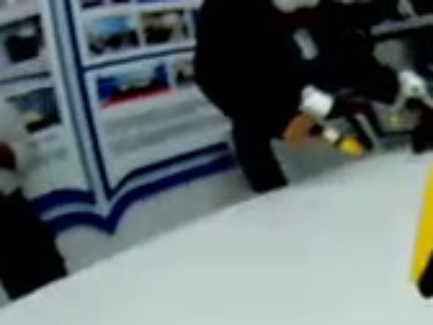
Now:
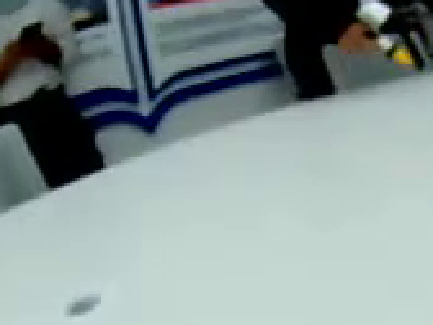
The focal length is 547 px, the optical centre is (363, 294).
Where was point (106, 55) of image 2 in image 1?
[61, 156]
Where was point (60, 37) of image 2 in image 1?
[13, 140]
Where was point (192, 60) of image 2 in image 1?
[145, 157]
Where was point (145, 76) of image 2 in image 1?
[101, 175]
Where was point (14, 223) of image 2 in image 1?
out of view
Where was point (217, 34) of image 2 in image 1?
[169, 129]
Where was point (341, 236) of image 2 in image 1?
out of view
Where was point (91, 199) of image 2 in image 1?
[51, 311]
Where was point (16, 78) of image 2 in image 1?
out of view
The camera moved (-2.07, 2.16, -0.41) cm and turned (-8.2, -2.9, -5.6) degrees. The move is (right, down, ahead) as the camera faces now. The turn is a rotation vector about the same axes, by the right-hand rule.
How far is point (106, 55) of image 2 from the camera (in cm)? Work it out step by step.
Match in image 1: (61, 156)
Lens distortion: too large to triangulate
Estimated depth ≈ 191.4 cm
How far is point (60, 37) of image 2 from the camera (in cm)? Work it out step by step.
Match in image 1: (13, 140)
Lens distortion: too large to triangulate
Estimated depth ≈ 158.1 cm
